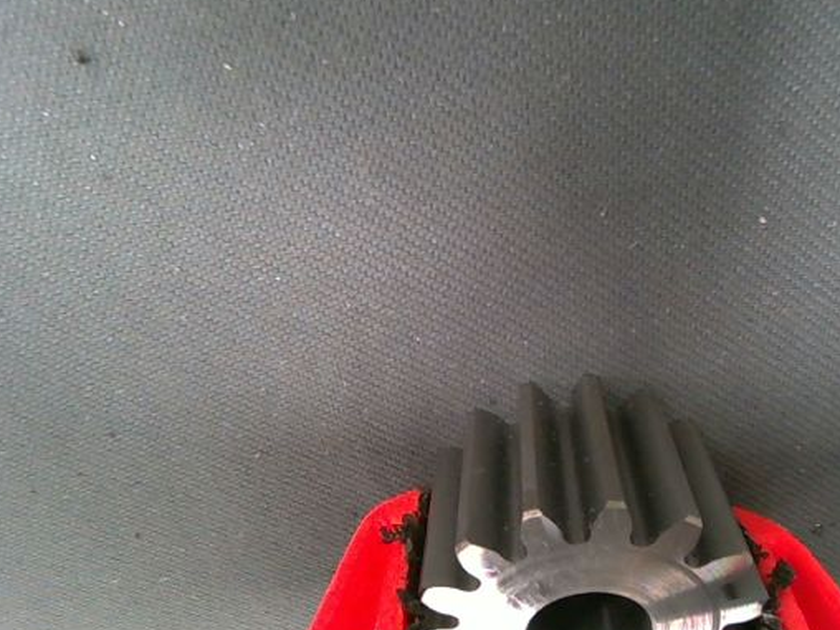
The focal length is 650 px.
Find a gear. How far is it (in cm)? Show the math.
Position in the image: (589, 564)
Edge pixels: (427, 552), (748, 552)
Size in the image = 748 - 427 = 321 px
Real size ≈ 3.7 cm
Distance from the camera = focal length * real size / size in the image = 650 * 3.7 / 321 = 7.5 cm
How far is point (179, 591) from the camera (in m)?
0.107
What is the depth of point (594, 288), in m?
0.080
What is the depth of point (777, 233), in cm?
7.6
